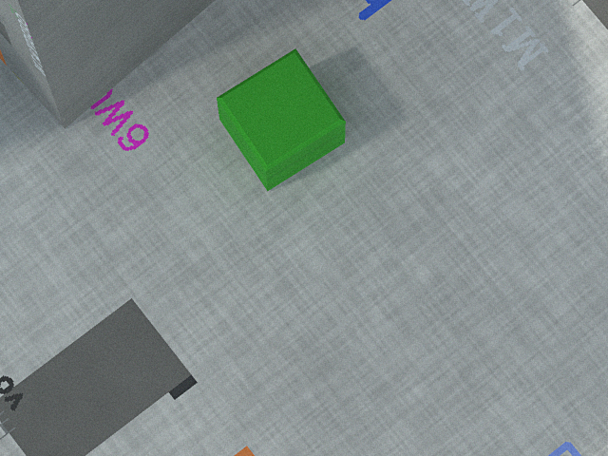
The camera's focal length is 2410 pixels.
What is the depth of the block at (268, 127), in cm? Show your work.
Actual size ≈ 3.8 cm
Endpoints: (238, 147), (324, 92)
Size in pixels = √((324 − 238)² + (147 − 92)²) = 102 px
Distance from the camera = focal length × actual size / size in pixels = 2410 × 3.8 / 102 = 89.8 cm
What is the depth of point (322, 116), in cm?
83.6
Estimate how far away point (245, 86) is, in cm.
83.9
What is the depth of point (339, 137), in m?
0.852
